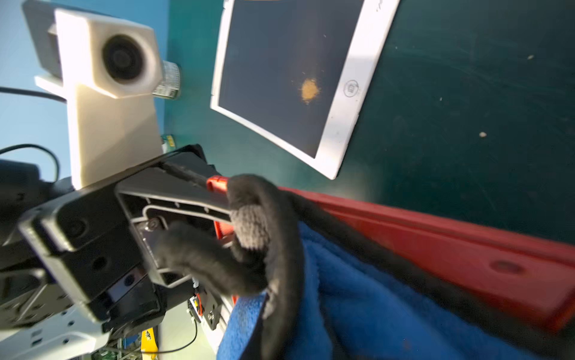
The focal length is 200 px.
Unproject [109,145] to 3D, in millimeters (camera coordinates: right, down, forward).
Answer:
(-100, -12, 113)

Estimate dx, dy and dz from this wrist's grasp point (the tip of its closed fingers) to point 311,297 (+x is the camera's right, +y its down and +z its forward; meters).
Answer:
(0.006, -0.016, -0.036)

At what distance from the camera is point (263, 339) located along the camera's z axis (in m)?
0.054

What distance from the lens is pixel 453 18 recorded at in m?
0.132

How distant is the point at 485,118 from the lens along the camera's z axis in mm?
124

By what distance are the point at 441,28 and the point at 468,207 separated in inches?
4.45

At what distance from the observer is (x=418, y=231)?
74 mm

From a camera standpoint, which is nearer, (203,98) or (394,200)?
(394,200)

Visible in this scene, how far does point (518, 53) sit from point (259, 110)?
22.1cm

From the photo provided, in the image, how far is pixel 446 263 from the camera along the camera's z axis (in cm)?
7.3

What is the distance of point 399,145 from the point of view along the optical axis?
156 millimetres

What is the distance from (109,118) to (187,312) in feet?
1.629

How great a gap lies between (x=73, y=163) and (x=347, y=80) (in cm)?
19.4

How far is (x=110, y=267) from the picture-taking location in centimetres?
10.6

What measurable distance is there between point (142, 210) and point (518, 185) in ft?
0.695

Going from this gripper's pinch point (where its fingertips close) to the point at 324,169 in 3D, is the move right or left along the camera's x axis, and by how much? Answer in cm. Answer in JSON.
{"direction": "right", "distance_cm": 3.6}

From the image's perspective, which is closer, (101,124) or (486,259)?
(486,259)

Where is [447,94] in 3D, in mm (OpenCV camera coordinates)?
(108, -47, 136)

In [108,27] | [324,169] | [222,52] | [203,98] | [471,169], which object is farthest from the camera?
[203,98]

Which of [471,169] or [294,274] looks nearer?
[294,274]

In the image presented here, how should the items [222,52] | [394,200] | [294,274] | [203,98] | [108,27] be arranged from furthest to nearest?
1. [203,98]
2. [222,52]
3. [394,200]
4. [108,27]
5. [294,274]

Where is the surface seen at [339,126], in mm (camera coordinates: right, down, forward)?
(47, -37, 187)

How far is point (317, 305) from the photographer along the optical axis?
0.197 ft

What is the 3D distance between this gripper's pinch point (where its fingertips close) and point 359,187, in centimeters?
11.1

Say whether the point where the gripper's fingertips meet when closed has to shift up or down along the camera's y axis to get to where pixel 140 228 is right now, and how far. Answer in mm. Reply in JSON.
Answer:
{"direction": "up", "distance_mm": 21}

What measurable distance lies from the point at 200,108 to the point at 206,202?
12.39 inches

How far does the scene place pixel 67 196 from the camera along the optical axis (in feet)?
0.319
